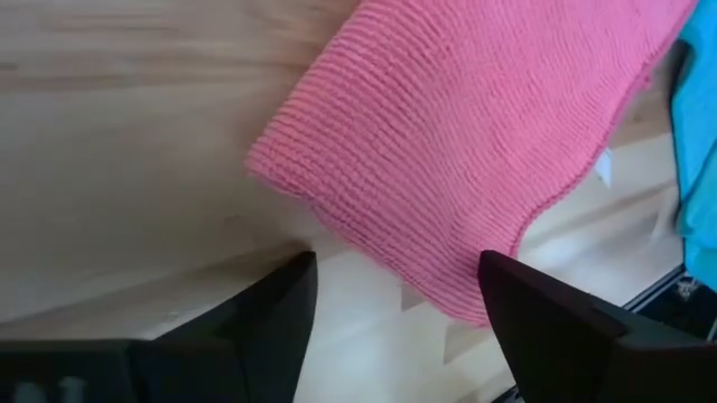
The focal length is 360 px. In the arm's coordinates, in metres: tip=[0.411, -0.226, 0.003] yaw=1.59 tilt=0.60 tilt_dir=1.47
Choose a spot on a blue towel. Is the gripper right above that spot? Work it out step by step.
Blue towel: at (696, 95)
Where the gripper would land: (395, 268)
Error right in the picture ≈ 0.199 m
Error up in the picture ≈ 0.037 m
Picture right, in the arm's axes = (cos(yaw), sin(yaw)) = (cos(1.59), sin(1.59)) = (-0.019, 1.000)
Picture up, in the arm's axes = (-sin(yaw), cos(yaw)) = (-1.000, -0.019)
Move = error right · picture right + error up · picture up = 0.199 · (-0.019, 1.000) + 0.037 · (-1.000, -0.019) = (-0.041, 0.198) m
Goal = tip + move = (0.411, -0.226) + (-0.041, 0.198) = (0.370, -0.028) m
Length of the move = √((-0.041)² + 0.198²) = 0.202 m
Lined up (within 0.02 m)? 0.202 ≥ 0.02, so no
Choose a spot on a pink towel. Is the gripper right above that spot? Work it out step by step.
Pink towel: at (441, 127)
Where the gripper would land: (395, 268)
Error right in the picture ≈ 0.012 m
Error up in the picture ≈ 0.042 m
Picture right, in the arm's axes = (cos(yaw), sin(yaw)) = (cos(1.59), sin(1.59)) = (-0.019, 1.000)
Picture up, in the arm's axes = (-sin(yaw), cos(yaw)) = (-1.000, -0.019)
Move = error right · picture right + error up · picture up = 0.012 · (-0.019, 1.000) + 0.042 · (-1.000, -0.019) = (-0.042, 0.011) m
Goal = tip + move = (0.411, -0.226) + (-0.042, 0.011) = (0.369, -0.215) m
Length of the move = √((-0.042)² + 0.011²) = 0.043 m
Lined up (within 0.02 m)? 0.043 ≥ 0.02, so no
